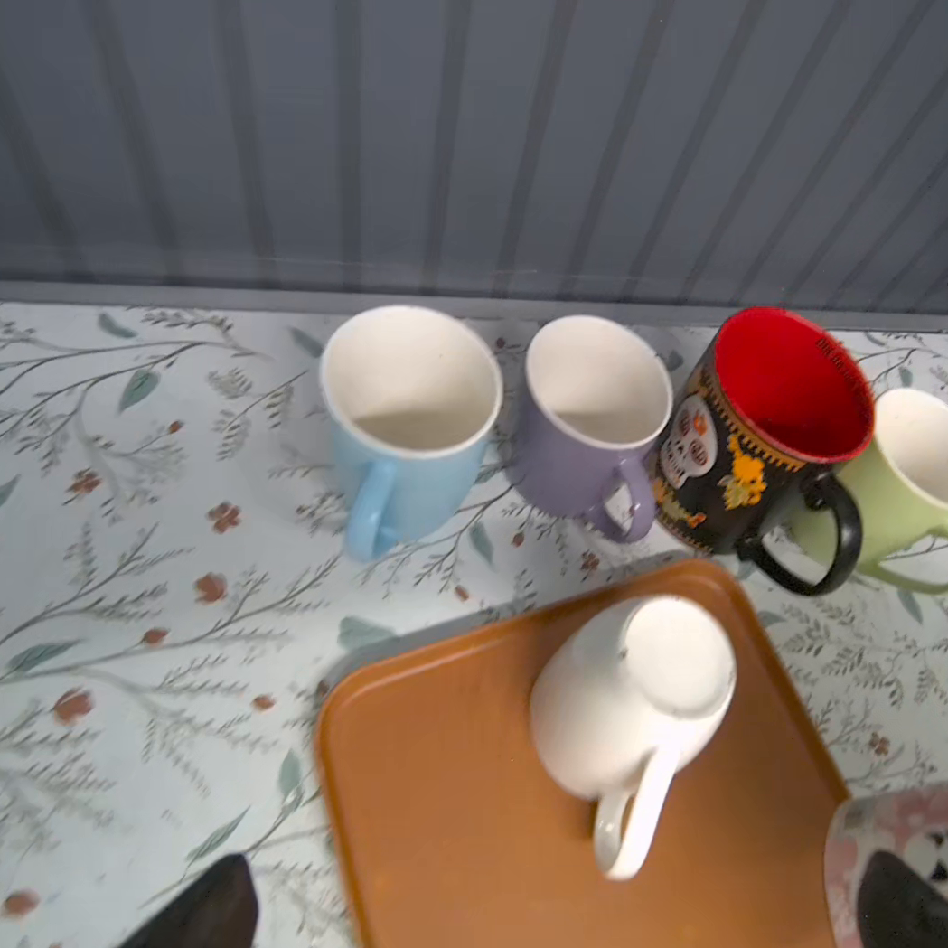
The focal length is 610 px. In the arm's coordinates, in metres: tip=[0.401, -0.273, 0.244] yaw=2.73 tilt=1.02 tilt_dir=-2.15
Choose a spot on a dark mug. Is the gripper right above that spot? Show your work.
Dark mug: pixel (768, 396)
Spot straight below the gripper: (423, 918)
Offset right in the image: about 0.191 m
Offset up in the image: about 0.280 m
Image right, in the arm's axes = (cos(yaw), sin(yaw)) = (cos(2.73), sin(2.73)) = (-0.916, 0.400)
Image up, in the arm's axes = (-sin(yaw), cos(yaw)) = (-0.400, -0.916)
Move = offset right * image right + offset up * image up = 0.191 * (-0.916, 0.400) + 0.280 * (-0.400, -0.916) = (-0.287, -0.180) m
New position = tip + move = (0.401, -0.273) + (-0.287, -0.180) = (0.114, -0.453) m
Length of the move = sqrt((-0.287)^2 + (-0.180)^2) = 0.339 m
Lined up (within 0.02 m)? 0.339 >= 0.02, so no
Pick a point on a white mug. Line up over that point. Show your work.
White mug: pixel (636, 686)
Spot straight below the gripper: (423, 918)
Offset right in the image: about 0.068 m
Offset up in the image: about 0.074 m
Image right, in the arm's axes = (cos(yaw), sin(yaw)) = (cos(2.73), sin(2.73)) = (-0.916, 0.400)
Image up, in the arm's axes = (-sin(yaw), cos(yaw)) = (-0.400, -0.916)
Move = offset right * image right + offset up * image up = 0.068 * (-0.916, 0.400) + 0.074 * (-0.400, -0.916) = (-0.092, -0.041) m
New position = tip + move = (0.401, -0.273) + (-0.092, -0.041) = (0.309, -0.314) m
Length of the move = sqrt((-0.092)^2 + (-0.041)^2) = 0.101 m
Lined up before the move (within 0.02 m)? 0.101 >= 0.02, so no
